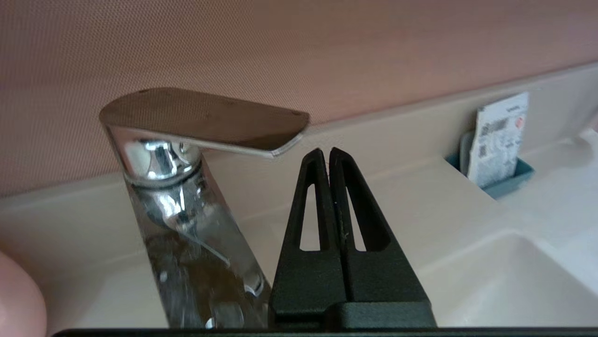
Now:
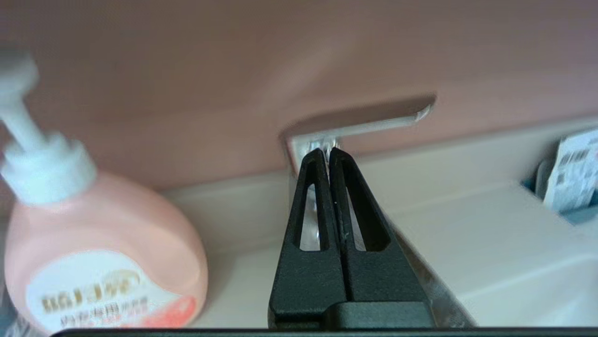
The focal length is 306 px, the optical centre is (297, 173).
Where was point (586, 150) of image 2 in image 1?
[505, 119]
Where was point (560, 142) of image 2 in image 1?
[479, 111]
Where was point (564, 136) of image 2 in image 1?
[482, 105]
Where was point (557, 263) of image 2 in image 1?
[479, 244]
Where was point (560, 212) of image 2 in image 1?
[485, 186]
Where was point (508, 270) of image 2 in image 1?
[429, 258]
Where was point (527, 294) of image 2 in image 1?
[451, 281]
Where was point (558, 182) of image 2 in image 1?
[480, 154]
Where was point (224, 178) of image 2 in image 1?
[56, 182]
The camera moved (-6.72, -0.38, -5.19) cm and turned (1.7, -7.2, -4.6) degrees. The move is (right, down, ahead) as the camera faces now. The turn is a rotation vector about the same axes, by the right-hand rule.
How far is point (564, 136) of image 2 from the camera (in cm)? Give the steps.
Match in image 1: (482, 105)
Lens distortion: small
With the camera's turn undone = (482, 105) rotated by (-1.7, 7.2, 4.6) degrees = (543, 127)
Shift in x = 543 - 564 = -21 px
Pixels from centre = 543 - 297 = 246 px
Depth = (focal length × move right - pixels from centre × move ahead) / shift = (306 × (-6.72) - 246 × (-5.19)) / (-21) = (-2056.32 - (-1276.74)) / (-21) = -779.58 / (-21) = 37.1 cm
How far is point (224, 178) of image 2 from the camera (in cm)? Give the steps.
Match in image 1: (56, 182)
Lens distortion: small
With the camera's turn undone = (56, 182) rotated by (-1.7, 7.2, 4.6) degrees = (113, 174)
Shift in x = 113 - 224 = -111 px
Pixels from centre = 113 - 297 = -184 px
Depth = (focal length × move right - pixels from centre × move ahead) / shift = (306 × (-6.72) - (-184) × (-5.19)) / (-111) = (-2056.32 - 954.96) / (-111) = -3011.28 / (-111) = 27.1 cm
